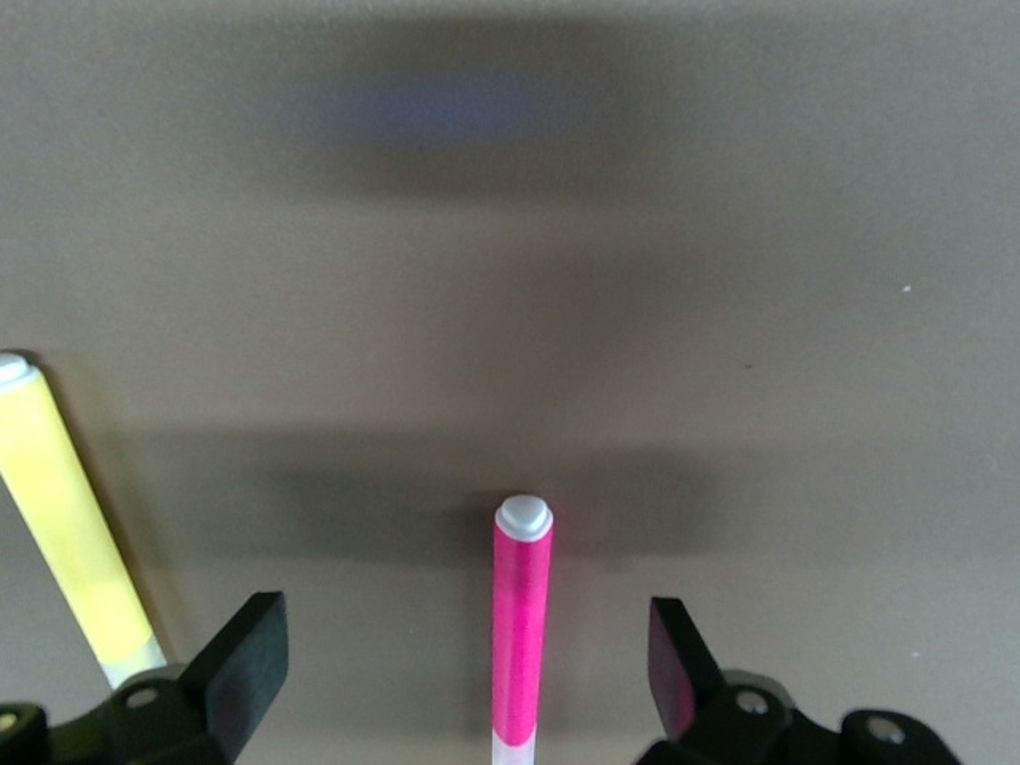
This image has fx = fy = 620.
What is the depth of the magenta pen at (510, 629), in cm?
18.7
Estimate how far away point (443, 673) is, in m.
0.206
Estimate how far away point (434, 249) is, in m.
0.136
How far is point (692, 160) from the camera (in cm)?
12.7
